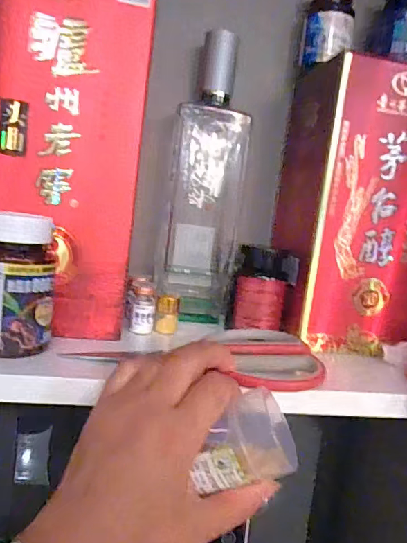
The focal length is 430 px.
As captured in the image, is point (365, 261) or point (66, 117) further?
point (365, 261)

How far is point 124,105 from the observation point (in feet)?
1.065

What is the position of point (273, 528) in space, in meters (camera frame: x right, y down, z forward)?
(0.097, 0.354, 0.597)

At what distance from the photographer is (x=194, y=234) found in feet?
1.491

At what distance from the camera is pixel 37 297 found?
11.41 inches

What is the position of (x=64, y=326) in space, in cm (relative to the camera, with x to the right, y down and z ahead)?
(-11.0, 4.3, 34.1)

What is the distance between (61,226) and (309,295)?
8.52 inches

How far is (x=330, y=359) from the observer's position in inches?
15.31

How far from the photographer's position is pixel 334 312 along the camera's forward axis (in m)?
0.388

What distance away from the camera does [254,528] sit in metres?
0.601

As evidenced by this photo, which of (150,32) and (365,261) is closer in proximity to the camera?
(150,32)

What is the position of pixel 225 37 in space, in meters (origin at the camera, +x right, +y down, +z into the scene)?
(0.021, -0.224, 0.414)

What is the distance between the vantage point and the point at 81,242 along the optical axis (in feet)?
1.097

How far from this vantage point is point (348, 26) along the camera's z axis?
418 mm

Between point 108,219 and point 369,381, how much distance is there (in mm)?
259

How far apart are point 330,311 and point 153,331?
16.0 cm

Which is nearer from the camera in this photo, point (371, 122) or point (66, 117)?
point (66, 117)

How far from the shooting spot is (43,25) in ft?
1.015

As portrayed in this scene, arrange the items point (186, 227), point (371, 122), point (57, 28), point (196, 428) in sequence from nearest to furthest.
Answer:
point (196, 428), point (57, 28), point (371, 122), point (186, 227)

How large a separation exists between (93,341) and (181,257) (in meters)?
0.145

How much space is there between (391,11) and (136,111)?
0.957 ft

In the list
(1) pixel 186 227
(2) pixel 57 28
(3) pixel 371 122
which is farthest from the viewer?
(1) pixel 186 227

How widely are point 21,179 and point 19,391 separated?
0.497 feet
